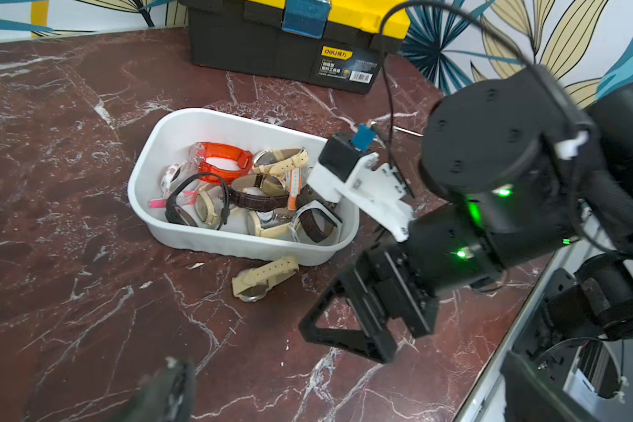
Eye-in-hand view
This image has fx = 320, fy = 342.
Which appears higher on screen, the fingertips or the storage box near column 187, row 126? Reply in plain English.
The storage box near column 187, row 126 is higher in the image.

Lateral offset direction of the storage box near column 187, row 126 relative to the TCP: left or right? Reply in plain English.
I'd say left.

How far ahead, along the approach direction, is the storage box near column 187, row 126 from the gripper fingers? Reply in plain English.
I'd say 32.6 cm.

